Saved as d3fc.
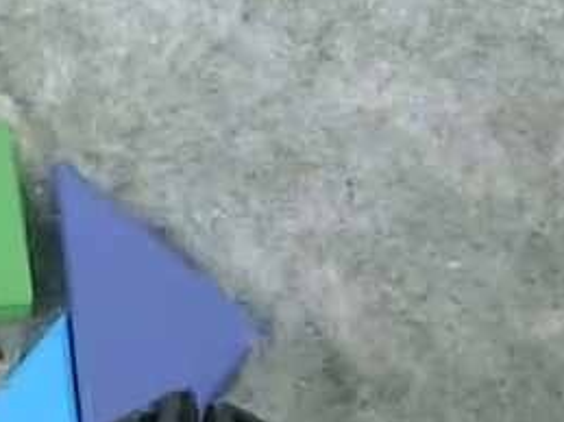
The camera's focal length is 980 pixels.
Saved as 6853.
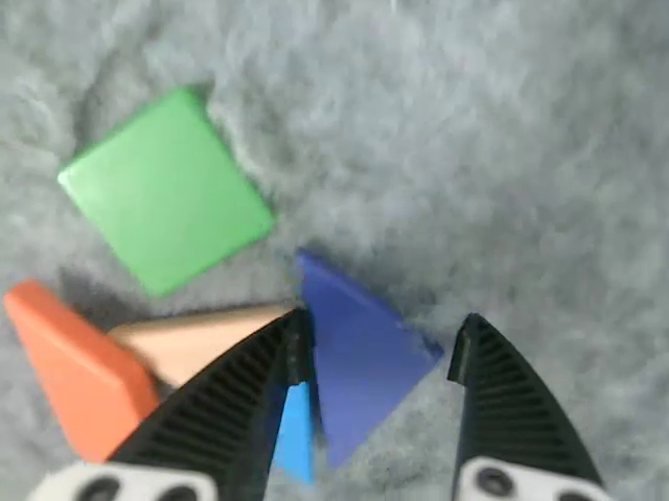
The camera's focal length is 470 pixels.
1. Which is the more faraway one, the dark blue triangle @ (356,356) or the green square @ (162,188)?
the dark blue triangle
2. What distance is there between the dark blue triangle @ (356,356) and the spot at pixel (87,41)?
roughly 97 millimetres
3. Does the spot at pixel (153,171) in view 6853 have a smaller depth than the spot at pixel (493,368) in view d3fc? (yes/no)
yes
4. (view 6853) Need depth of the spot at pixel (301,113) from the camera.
roughly 108 millimetres
